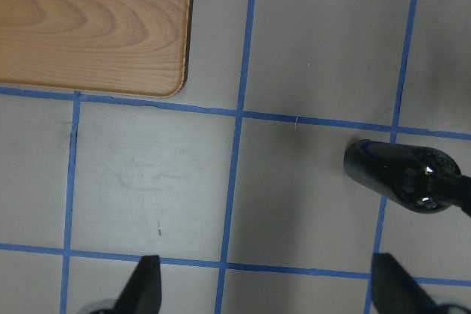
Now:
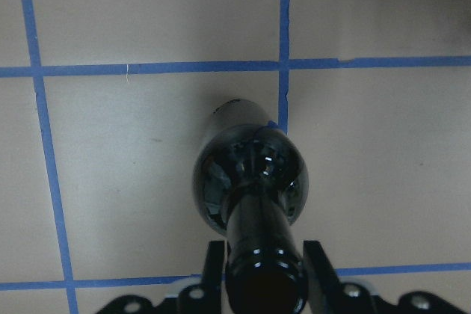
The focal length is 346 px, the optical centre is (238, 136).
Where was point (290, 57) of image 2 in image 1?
[399, 125]
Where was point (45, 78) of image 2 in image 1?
[243, 118]
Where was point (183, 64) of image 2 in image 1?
[332, 121]
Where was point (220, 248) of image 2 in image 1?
on the gripper
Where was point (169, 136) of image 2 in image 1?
[314, 166]
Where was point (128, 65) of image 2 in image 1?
[298, 117]
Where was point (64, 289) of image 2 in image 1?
[218, 269]
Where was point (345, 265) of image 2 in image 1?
[418, 274]
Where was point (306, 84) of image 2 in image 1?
[407, 143]
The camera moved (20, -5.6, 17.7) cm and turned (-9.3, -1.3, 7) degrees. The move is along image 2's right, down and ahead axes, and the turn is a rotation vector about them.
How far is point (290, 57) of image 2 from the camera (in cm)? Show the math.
Same point in image 1: (399, 125)
Lens distortion: small
Corrected for the turn = (399, 125) rotated by (9.3, 1.3, -7) degrees = (406, 47)
Disparity in x = 406 - 290 = 116 px
Pixels from centre = 406 - 238 = 168 px
Depth = (focal length * move right - pixels from centre * move ahead) / disparity = (346 * 20 - 168 * 17.7) / 116 = (6920 - 2973.6) / 116 = 3946.4 / 116 = 34.0 cm
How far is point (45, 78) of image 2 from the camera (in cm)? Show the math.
Same point in image 1: (243, 118)
Lens distortion: small
Corrected for the turn = (243, 118) rotated by (9.3, 1.3, -7) degrees = (245, 60)
Disparity in x = 245 - 45 = 200 px
Pixels from centre = 245 - 238 = 7 px
Depth = (focal length * move right - pixels from centre * move ahead) / disparity = (346 * 20 - 7 * 17.7) / 200 = (6920 - 123.9) / 200 = 6796.1 / 200 = 34.0 cm
